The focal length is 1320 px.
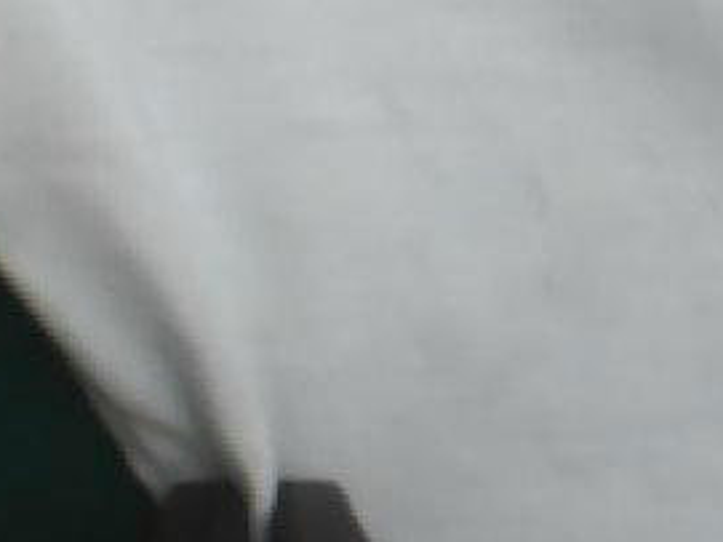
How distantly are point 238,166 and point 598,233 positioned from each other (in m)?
0.034

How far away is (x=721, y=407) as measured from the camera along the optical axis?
0.129 m

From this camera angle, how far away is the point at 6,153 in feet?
0.376

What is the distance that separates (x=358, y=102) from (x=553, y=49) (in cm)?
1.9

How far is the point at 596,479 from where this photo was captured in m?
0.127

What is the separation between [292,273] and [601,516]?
0.037m

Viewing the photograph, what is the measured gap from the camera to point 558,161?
125 mm

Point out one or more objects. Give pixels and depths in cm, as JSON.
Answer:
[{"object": "T-shirt", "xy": [558, 110], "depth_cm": 12.5}]

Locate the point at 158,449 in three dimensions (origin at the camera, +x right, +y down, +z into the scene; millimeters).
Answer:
(-19, 16, 120)

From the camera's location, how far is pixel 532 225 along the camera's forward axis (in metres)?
0.125

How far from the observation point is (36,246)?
0.381 feet

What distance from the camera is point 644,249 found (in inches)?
5.00

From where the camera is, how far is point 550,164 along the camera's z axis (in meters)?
0.125

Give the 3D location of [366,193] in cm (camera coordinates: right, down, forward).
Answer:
(0.0, -0.7, 12.3)
